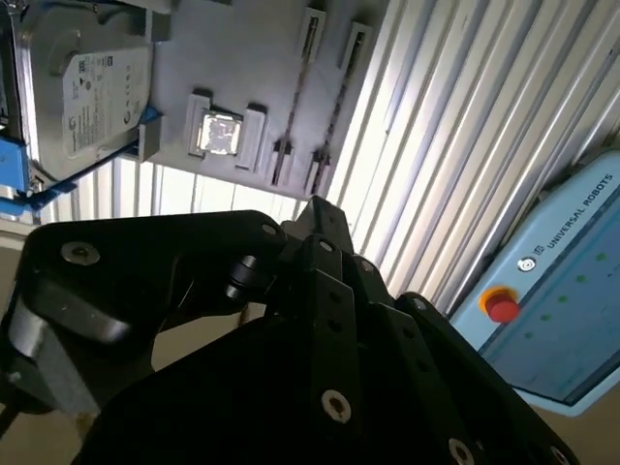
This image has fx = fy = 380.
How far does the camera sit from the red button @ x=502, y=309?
37.9 centimeters
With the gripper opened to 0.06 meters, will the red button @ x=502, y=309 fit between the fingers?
Yes
